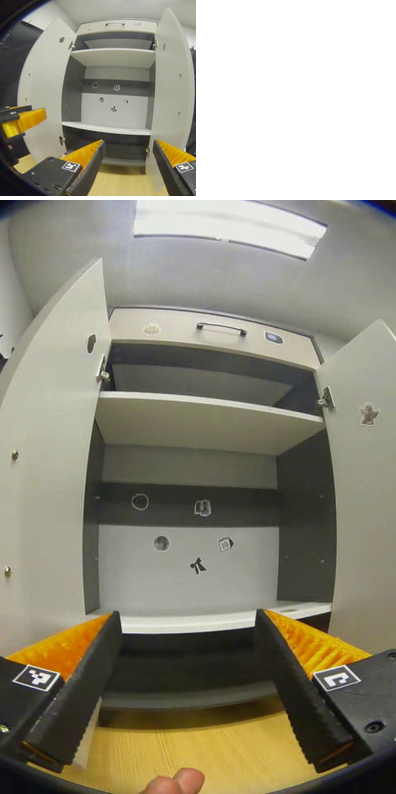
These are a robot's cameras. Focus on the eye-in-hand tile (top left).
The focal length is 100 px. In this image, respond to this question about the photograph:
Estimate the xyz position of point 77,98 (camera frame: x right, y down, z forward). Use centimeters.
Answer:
(-13.4, -0.1, 64.9)

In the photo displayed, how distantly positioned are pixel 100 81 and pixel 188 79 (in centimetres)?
58.4

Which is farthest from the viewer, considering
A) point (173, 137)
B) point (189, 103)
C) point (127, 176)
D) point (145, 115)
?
point (145, 115)

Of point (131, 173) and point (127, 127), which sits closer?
point (131, 173)

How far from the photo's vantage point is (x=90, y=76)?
2.280 ft

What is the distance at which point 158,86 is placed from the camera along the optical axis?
30.3 centimetres

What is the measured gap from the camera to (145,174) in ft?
1.158

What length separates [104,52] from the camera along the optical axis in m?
0.426

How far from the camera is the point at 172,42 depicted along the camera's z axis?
16.7 centimetres

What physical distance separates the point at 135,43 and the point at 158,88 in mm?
385

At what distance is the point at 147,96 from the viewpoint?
1.855ft

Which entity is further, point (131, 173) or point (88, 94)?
point (88, 94)

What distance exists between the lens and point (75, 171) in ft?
0.207

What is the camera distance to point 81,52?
44.6cm

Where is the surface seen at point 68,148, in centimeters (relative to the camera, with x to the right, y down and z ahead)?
(-19.5, 31.4, 48.9)

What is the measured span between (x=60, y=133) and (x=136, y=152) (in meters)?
0.452

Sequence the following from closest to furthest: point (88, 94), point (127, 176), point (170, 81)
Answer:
1. point (170, 81)
2. point (127, 176)
3. point (88, 94)

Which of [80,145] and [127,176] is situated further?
[80,145]

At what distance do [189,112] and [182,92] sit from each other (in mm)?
48

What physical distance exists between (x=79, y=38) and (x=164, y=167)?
67.2cm

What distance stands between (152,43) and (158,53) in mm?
197

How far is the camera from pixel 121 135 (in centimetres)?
58.6

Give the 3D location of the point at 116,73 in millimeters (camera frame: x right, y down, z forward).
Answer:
(114, -185, 634)
